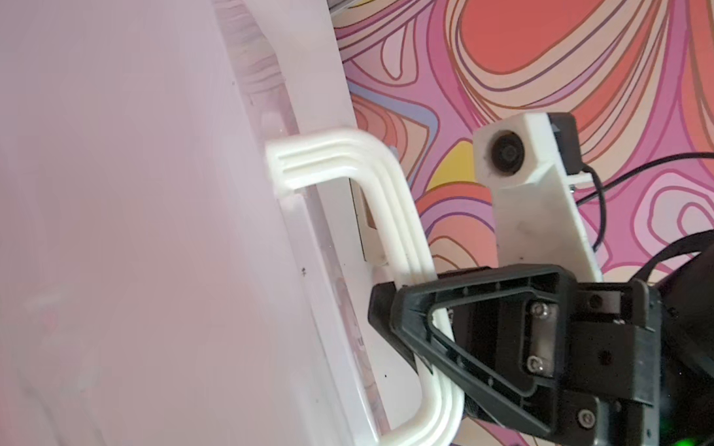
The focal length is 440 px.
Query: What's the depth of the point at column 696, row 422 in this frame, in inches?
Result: 10
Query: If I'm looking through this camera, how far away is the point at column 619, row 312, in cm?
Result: 19
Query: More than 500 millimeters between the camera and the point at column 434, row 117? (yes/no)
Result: Yes.
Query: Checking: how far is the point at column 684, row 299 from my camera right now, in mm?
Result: 232
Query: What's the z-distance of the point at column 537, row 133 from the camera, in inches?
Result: 9
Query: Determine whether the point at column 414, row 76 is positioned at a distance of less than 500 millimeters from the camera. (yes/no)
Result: No.
